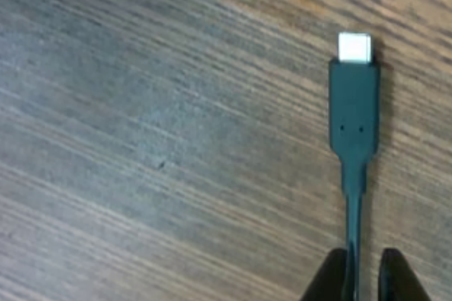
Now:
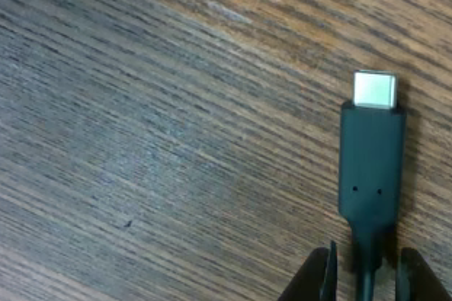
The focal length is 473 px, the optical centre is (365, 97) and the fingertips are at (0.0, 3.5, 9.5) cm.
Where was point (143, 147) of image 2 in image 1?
[172, 101]
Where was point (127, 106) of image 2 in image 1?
[158, 68]
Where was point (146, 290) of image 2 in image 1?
[178, 219]
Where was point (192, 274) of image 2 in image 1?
[215, 205]
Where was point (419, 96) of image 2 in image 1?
[391, 52]
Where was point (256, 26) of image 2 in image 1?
out of view
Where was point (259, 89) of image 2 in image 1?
[263, 50]
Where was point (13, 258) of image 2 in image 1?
[70, 196]
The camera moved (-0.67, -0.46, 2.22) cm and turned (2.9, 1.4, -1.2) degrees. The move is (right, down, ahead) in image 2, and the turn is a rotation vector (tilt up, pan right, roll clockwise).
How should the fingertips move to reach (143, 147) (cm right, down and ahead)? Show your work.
Same point in image 1: (172, 101)
Lens distortion: small
Corrected for the turn = (172, 101) rotated by (-2.9, -1.4, 1.2) degrees = (158, 121)
Parallax in y = 121 - 147 = -26 px
Pixels from centre = 121 - 97 = 24 px
Depth = (focal length * move down - pixels from centre * move ahead) / parallax = (473 * (-0.46) - 24 * 2.22) / (-26) = (-217.58 - 53.28) / (-26) = -270.86 / (-26) = 10.4 cm
Right of the camera = (x - centre x) * depth / focal length = (143 - 365) * 10.4 / 473 = -4.9 cm
Down from the camera = (y - centre y) * depth / focal length = (147 - 97) * 10.4 / 473 = 1.1 cm
Offset = (right, down, depth) - fingertips = (-4.9, 1.1, 10.4) - (0.0, 3.5, 9.5) = (-4.9, -2.4, 0.9) cm
Is that point where the fingertips would close? no
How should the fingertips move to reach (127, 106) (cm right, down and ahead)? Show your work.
Same point in image 1: (158, 68)
Lens distortion: small
Corrected for the turn = (158, 68) rotated by (-2.9, -1.4, 1.2) degrees = (145, 87)
Parallax in y = 87 - 106 = -19 px
Pixels from centre = 87 - 97 = -10 px
Depth = (focal length * move down - pixels from centre * move ahead) / parallax = (473 * (-0.46) - (-10) * 2.22) / (-19) = (-217.58 - (-22.2)) / (-19) = -195.38 / (-19) = 10.3 cm
Right of the camera = (x - centre x) * depth / focal length = (127 - 365) * 10.3 / 473 = -5.2 cm
Down from the camera = (y - centre y) * depth / focal length = (106 - 97) * 10.3 / 473 = 0.2 cm
Offset = (right, down, depth) - fingertips = (-5.2, 0.2, 10.3) - (0.0, 3.5, 9.5) = (-5.2, -3.3, 0.8) cm
Is that point where the fingertips would close? no
